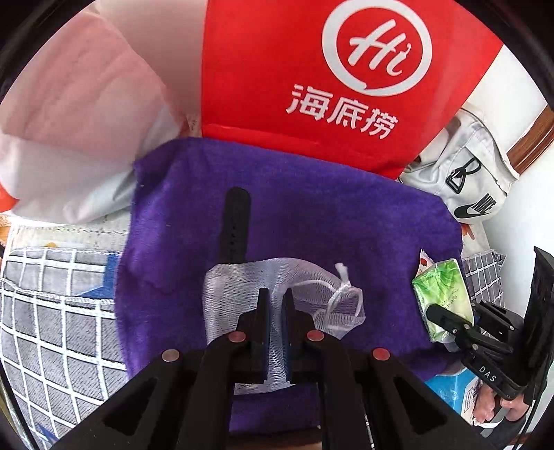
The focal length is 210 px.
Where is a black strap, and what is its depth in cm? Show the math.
Pixel: (235, 225)
Endpoints: (222, 224), (248, 227)
Size in pixels = √((248 − 222)² + (227 − 224)²) = 26 px
True size ≈ 2.2 cm
Depth = focal length × true size / size in pixels = 210 × 2.2 / 26 = 17.8 cm
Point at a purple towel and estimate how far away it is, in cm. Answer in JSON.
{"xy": [311, 222], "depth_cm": 18.9}
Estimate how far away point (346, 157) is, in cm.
18.5
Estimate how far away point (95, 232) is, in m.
0.138
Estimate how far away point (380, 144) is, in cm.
16.8
